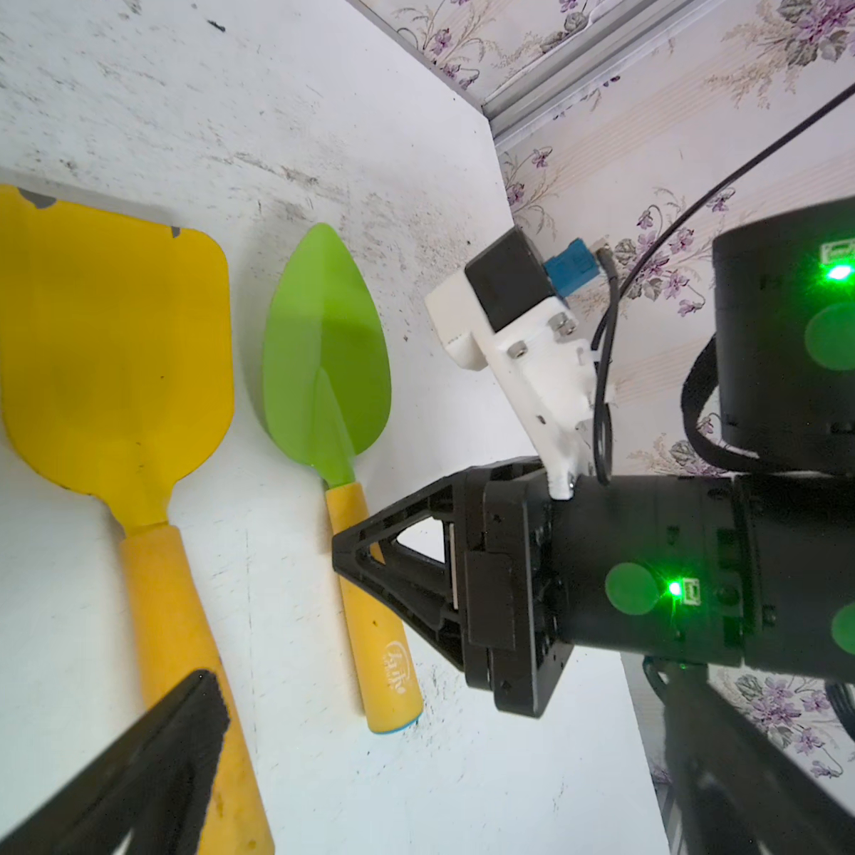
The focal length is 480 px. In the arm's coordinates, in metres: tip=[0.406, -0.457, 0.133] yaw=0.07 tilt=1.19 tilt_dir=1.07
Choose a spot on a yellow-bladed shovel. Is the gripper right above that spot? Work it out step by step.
Yellow-bladed shovel: pixel (110, 348)
Where the gripper would land: (168, 678)
Offset right in the image ≈ -0.048 m
Offset up in the image ≈ 0.093 m
Image right, in the arm's axes = (cos(yaw), sin(yaw)) = (cos(0.07), sin(0.07)) = (0.998, 0.070)
Image up, in the arm's axes = (-sin(yaw), cos(yaw)) = (-0.070, 0.998)
Move = offset right × image right + offset up × image up = -0.048 × (0.998, 0.070) + 0.093 × (-0.070, 0.998) = (-0.054, 0.089) m
Goal = tip + move = (0.406, -0.457) + (-0.054, 0.089) = (0.352, -0.368) m
Distance to move = √((-0.054)² + 0.089²) = 0.104 m
Lined up (within 0.02 m)? 0.104 ≥ 0.02, so no
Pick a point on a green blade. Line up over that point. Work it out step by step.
Green blade: pixel (328, 355)
Where the gripper would land: (168, 678)
Offset right in the image ≈ 0.037 m
Offset up in the image ≈ 0.131 m
Image right, in the arm's axes = (cos(yaw), sin(yaw)) = (cos(0.07), sin(0.07)) = (0.998, 0.070)
Image up, in the arm's axes = (-sin(yaw), cos(yaw)) = (-0.070, 0.998)
Move = offset right × image right + offset up × image up = 0.037 × (0.998, 0.070) + 0.131 × (-0.070, 0.998) = (0.028, 0.133) m
Goal = tip + move = (0.406, -0.457) + (0.028, 0.133) = (0.434, -0.324) m
Distance to move = √(0.028² + 0.133²) = 0.136 m
Lined up before the move (within 0.02 m)? 0.136 ≥ 0.02, so no
